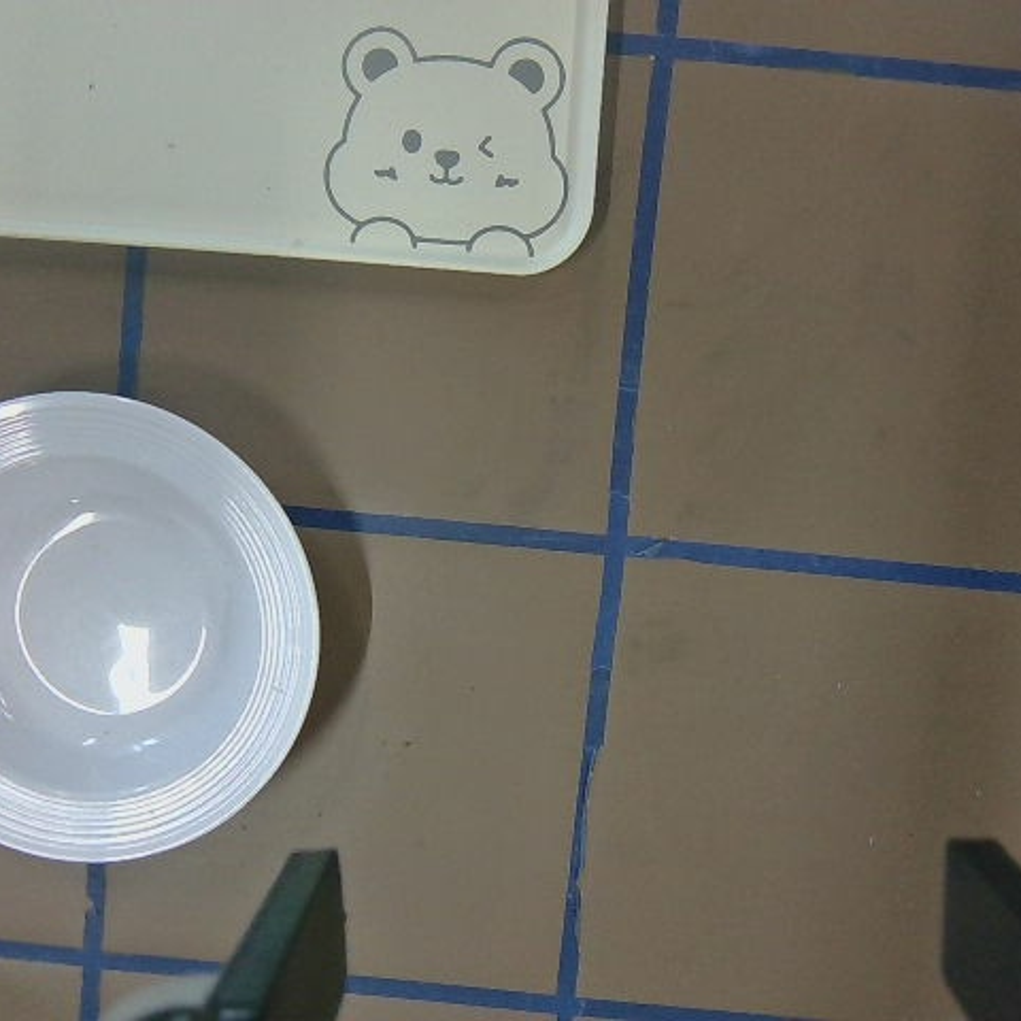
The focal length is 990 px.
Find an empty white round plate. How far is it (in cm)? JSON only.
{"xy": [88, 624], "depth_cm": 49.0}
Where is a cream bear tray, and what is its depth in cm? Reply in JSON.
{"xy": [132, 105], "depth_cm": 47.2}
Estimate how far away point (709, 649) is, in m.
0.49
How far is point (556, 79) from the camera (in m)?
0.47
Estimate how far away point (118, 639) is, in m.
0.49
